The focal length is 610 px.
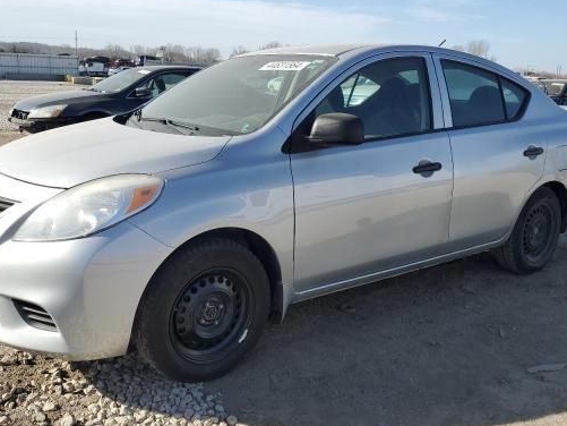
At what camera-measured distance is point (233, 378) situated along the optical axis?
3326mm

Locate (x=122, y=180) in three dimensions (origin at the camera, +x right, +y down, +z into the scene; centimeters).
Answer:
(-78, -16, 292)

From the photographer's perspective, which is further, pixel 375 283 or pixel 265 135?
pixel 375 283

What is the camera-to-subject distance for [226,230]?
3.19m

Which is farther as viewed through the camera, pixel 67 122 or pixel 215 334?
pixel 67 122

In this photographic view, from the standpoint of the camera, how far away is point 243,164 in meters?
3.21

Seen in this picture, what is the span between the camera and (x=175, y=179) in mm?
2979

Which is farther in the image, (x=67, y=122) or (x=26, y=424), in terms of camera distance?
(x=67, y=122)

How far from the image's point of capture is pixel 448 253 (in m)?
4.37

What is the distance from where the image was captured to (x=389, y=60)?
404cm

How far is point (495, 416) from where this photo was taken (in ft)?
10.3

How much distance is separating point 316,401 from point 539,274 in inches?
114

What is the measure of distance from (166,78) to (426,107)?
6868mm

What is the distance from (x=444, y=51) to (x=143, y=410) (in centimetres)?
318

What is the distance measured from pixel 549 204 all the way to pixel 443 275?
1.08 metres

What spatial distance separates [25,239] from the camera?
275 cm

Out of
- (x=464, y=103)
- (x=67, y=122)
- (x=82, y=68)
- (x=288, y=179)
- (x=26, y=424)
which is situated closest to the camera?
(x=26, y=424)

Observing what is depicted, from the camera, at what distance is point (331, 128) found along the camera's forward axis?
10.7 feet

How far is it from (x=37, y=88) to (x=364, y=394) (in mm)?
40076

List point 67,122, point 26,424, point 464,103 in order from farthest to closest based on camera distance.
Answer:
1. point 67,122
2. point 464,103
3. point 26,424

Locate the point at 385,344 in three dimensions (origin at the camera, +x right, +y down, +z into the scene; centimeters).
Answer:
(64, 83, 383)

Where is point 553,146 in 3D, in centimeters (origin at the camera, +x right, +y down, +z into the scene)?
(217, -53, 493)

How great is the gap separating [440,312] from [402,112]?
1455mm
